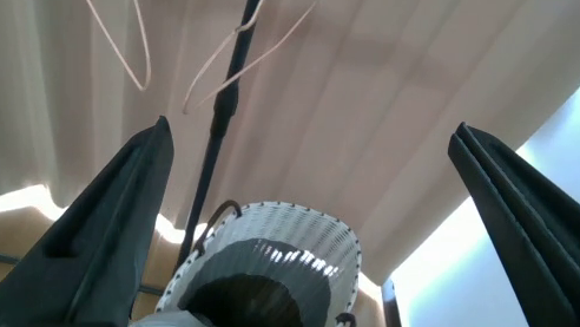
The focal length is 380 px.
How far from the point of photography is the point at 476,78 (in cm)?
89.9

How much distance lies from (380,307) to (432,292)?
0.246 m

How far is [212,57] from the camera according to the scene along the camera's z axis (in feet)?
2.683

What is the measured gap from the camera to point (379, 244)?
1275 mm

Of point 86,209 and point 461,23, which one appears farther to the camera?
point 461,23

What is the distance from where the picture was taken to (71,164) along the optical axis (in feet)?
3.380

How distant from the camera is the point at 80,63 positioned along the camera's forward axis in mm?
833

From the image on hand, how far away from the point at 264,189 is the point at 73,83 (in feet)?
1.901

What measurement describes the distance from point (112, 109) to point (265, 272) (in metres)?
0.580

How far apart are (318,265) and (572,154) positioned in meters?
0.645

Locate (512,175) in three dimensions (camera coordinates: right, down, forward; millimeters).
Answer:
(94, 5, 164)

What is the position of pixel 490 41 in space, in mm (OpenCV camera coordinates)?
(445, -269, 851)

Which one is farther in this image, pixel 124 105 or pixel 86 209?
pixel 124 105

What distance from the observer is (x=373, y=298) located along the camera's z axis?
1.322m

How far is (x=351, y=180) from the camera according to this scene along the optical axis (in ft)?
3.874

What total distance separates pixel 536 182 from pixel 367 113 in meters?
0.866

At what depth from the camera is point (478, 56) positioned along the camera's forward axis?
2.879 feet

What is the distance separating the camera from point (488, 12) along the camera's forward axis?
811 mm

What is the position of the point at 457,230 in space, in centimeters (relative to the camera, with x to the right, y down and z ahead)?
(46.0, 18.4, 106.9)

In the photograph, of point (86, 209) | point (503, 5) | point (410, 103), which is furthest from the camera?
point (410, 103)

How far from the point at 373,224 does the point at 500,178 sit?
1.104 m

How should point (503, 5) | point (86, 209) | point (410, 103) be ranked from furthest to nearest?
point (410, 103)
point (503, 5)
point (86, 209)

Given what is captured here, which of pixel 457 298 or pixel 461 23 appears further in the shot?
pixel 457 298
